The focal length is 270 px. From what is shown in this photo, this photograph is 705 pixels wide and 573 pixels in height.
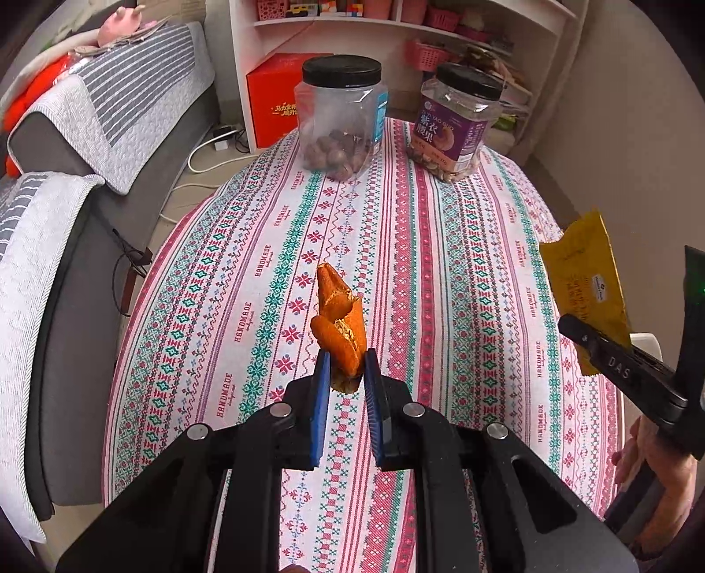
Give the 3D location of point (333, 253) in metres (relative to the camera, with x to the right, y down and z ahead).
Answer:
(-0.015, -0.041, 0.288)

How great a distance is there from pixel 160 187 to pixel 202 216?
0.47m

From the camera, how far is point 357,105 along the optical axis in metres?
0.25

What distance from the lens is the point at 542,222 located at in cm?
33.4

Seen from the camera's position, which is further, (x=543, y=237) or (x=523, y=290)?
(x=543, y=237)

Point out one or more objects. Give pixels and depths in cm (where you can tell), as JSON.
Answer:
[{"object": "purple-labelled jar", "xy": [456, 120], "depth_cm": 27.7}, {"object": "grey sofa", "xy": [88, 185]}, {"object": "nut jar", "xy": [341, 117], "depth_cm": 26.8}, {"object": "patterned tablecloth", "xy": [396, 229], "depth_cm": 31.4}, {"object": "red box", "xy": [273, 97], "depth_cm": 65.7}]

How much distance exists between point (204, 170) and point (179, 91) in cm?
30.2

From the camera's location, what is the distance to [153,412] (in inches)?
7.53

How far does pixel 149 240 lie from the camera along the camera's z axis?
599 mm

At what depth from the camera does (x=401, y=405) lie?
0.08 metres

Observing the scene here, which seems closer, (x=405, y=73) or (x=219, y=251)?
(x=219, y=251)

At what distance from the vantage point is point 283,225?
30.8 centimetres

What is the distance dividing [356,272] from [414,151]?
23.8cm

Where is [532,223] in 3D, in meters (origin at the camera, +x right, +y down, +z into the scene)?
(0.277, -0.102, 0.328)

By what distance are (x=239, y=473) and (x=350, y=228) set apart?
28.2 cm

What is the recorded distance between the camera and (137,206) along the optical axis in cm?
48.7

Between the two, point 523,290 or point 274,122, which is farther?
point 274,122

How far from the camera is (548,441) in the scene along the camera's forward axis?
0.19 m
